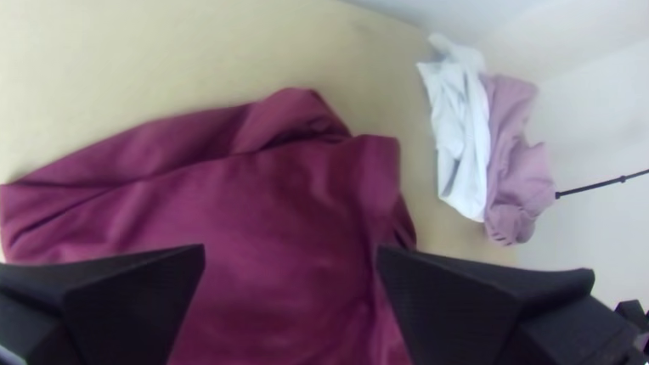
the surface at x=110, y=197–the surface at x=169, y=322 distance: 11.0 cm
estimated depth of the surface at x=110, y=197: 13.9 cm
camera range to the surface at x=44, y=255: 10.5 cm
